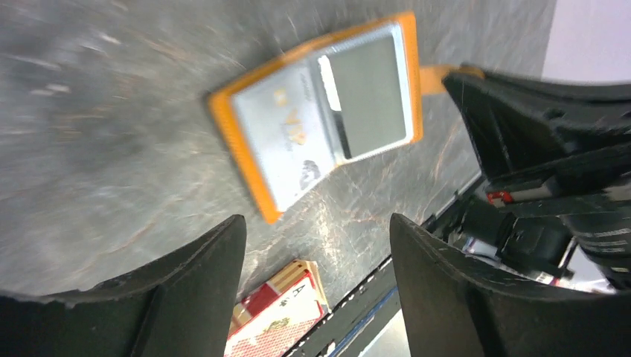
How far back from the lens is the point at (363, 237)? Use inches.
About 13.6 in
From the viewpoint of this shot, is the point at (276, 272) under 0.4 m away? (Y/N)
Y
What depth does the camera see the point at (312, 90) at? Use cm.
About 22.2 cm
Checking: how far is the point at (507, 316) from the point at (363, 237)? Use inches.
About 11.6 in
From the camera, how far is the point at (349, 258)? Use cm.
About 34.0 cm
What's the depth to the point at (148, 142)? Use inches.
About 6.8 in
